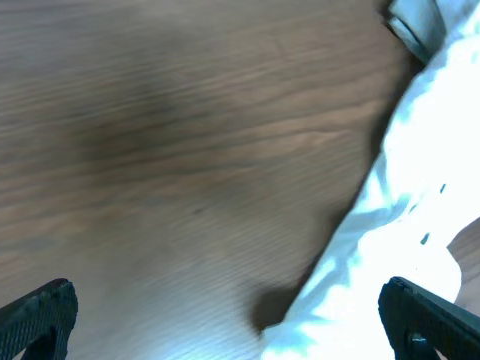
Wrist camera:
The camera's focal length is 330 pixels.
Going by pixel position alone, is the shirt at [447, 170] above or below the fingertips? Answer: In the picture, the shirt at [447, 170] is above the fingertips.
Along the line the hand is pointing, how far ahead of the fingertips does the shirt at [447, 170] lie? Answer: Projected onto the approach axis, the distance from the fingertips to the shirt at [447, 170] comes to 7.8 in.
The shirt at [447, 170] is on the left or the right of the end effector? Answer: The shirt at [447, 170] lies to the gripper's right.
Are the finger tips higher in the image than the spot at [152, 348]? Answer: Yes.
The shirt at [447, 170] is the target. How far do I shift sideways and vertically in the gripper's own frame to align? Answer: To line the gripper up with the shirt at [447, 170] in its own frame, it should move 7.8 in right and 1.9 in down.
